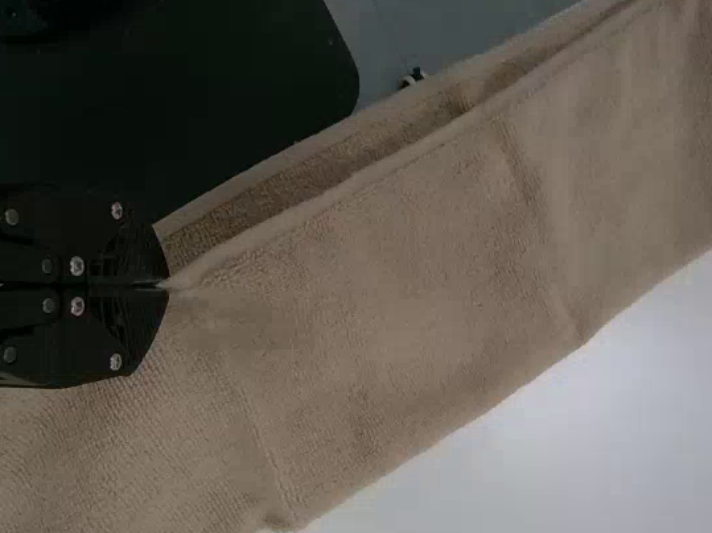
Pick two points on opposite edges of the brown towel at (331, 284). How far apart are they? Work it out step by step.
Physical span ≈ 17.0 cm
Endpoints: (258, 167), (431, 444)
Apparent span = sqrt((431 - 258)^2 + (444 - 167)^2) = 327 px
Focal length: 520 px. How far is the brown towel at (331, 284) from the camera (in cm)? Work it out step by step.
Distance = focal length * physical span / apparent span = 520 * 17.0 / 327 = 27.0 cm
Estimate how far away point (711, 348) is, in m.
0.36
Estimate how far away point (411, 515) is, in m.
0.30
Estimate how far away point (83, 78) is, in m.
0.62
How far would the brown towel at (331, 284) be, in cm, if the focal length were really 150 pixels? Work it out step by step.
Distance = focal length * physical span / apparent span = 150 * 17.0 / 327 = 7.8 cm
